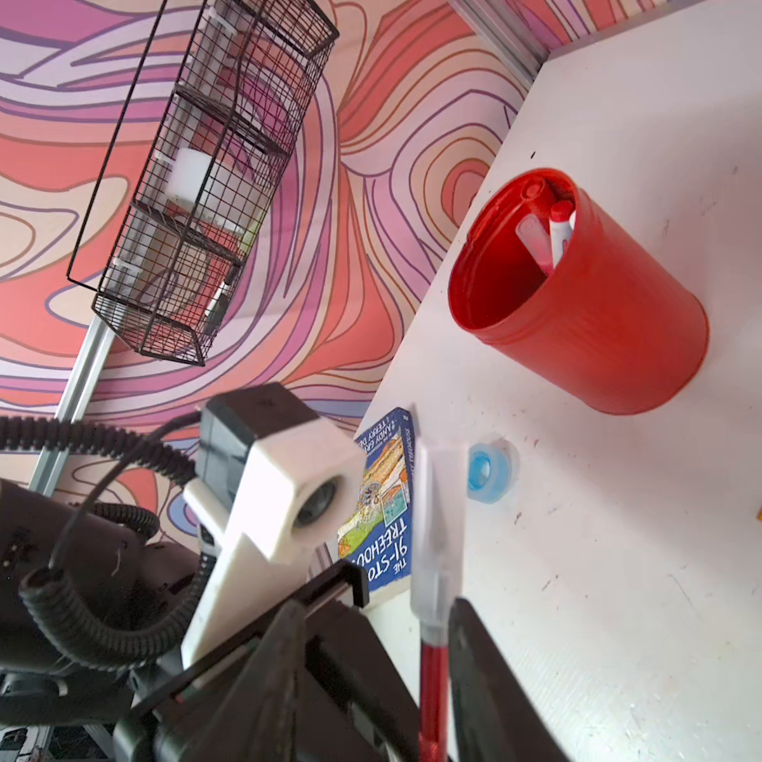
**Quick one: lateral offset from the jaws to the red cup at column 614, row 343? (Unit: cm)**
Right by 14.5 centimetres.

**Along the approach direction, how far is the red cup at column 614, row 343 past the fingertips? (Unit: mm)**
About 184 millimetres.

